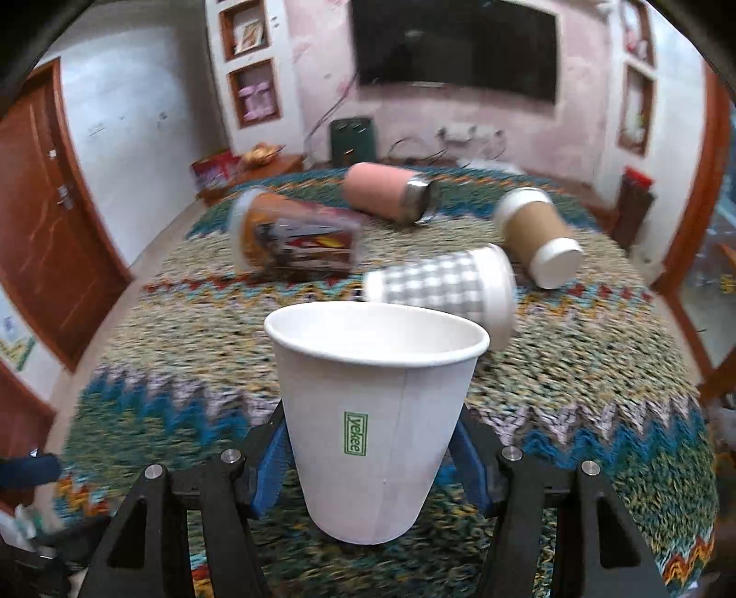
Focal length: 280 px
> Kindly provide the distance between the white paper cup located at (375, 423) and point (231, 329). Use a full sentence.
The distance separating the white paper cup located at (375, 423) and point (231, 329) is roughly 0.188m.
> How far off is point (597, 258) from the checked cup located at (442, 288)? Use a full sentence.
The straight-line distance between the checked cup located at (442, 288) and point (597, 258) is 0.250m.
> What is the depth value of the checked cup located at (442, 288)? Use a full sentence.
Along the camera's viewing axis, the checked cup located at (442, 288) is 0.141m out.
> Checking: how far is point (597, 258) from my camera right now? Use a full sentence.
Point (597, 258) sits 0.242m from the camera.
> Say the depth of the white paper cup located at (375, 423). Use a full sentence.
The white paper cup located at (375, 423) is at a depth of 0.068m.
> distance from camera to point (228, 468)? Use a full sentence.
The depth of point (228, 468) is 0.064m.
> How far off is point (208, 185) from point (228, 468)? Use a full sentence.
From point (228, 468) to point (208, 185) it is 1.435m.
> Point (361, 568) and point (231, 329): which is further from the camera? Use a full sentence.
For point (361, 568) versus point (231, 329), the deeper object is point (231, 329).
